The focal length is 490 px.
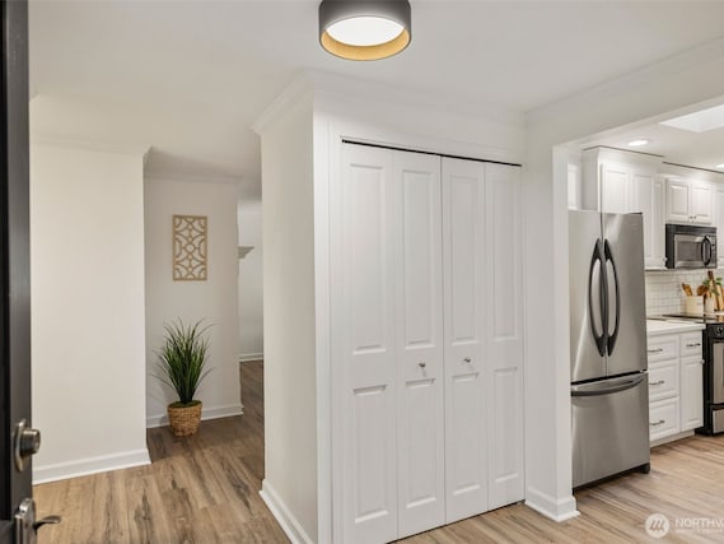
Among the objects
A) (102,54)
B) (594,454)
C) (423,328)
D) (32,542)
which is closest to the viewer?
(32,542)

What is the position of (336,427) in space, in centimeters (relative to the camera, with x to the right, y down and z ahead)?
(-12, 75, 238)

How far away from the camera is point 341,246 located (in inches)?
94.5

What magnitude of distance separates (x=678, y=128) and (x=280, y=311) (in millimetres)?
3019

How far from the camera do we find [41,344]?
3359 millimetres

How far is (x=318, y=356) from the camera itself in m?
2.34

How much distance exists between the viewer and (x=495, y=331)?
115 inches

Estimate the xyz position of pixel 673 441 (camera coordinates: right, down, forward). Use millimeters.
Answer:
(2584, 1403, 4097)

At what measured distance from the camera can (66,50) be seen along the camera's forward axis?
206cm

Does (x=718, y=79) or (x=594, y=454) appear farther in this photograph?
(x=594, y=454)

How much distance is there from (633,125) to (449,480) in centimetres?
211

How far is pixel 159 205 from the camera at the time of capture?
4625mm

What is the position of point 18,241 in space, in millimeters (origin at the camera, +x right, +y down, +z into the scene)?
(-658, -58, 928)

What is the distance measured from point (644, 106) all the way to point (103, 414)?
155 inches

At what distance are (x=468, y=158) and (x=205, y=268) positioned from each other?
3031 mm

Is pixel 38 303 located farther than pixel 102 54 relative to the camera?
Yes

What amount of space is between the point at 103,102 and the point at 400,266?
1.88m

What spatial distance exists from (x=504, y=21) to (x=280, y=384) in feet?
6.96

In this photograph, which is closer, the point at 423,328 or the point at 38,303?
the point at 423,328

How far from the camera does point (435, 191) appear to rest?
269 cm

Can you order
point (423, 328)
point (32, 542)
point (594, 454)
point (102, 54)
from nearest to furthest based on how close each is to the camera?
point (32, 542)
point (102, 54)
point (423, 328)
point (594, 454)

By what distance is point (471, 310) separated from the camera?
9.26 feet

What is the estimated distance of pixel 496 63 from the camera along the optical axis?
227 cm
